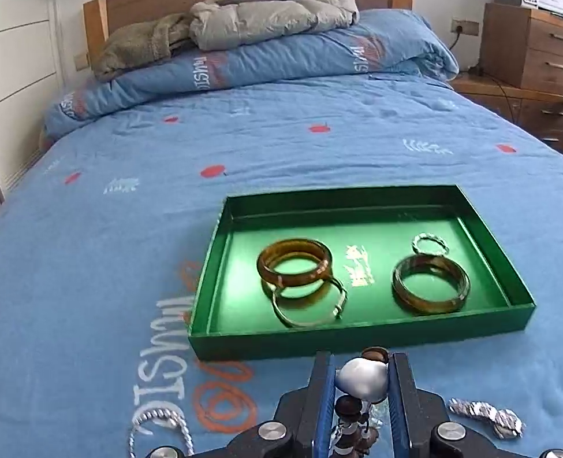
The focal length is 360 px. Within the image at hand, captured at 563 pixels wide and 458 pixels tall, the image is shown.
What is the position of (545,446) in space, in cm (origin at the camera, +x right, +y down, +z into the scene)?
(18.6, 15.9, 17.0)

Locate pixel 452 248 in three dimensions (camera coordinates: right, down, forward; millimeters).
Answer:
(191, 20, 366)

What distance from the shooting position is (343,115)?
78.6 centimetres

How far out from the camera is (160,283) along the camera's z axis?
0.378 m

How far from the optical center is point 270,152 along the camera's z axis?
0.633 metres

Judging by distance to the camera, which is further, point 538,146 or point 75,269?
point 538,146

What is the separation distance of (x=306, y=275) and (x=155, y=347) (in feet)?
0.528

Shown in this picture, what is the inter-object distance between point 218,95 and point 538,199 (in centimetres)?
96.2

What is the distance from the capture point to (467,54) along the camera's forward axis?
5.275 feet

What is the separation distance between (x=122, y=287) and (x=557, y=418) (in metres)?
0.452

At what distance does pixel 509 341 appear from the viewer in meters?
0.254

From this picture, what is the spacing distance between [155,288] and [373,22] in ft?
4.177

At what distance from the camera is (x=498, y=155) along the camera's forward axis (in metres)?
0.580

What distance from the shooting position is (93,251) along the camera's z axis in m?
0.454

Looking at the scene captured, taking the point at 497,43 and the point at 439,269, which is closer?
the point at 439,269

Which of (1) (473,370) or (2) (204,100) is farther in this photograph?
(2) (204,100)

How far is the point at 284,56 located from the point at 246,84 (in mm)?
156

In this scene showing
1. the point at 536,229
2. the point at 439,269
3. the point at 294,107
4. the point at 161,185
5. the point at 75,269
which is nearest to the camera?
the point at 439,269

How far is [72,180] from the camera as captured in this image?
27.41 inches

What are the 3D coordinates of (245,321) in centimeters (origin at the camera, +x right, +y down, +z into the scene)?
(-3.5, 8.3, 31.9)

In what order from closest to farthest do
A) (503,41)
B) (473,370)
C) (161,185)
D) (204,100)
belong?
(473,370) → (161,185) → (204,100) → (503,41)

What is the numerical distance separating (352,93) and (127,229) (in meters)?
0.746

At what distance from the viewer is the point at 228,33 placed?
1.061 metres
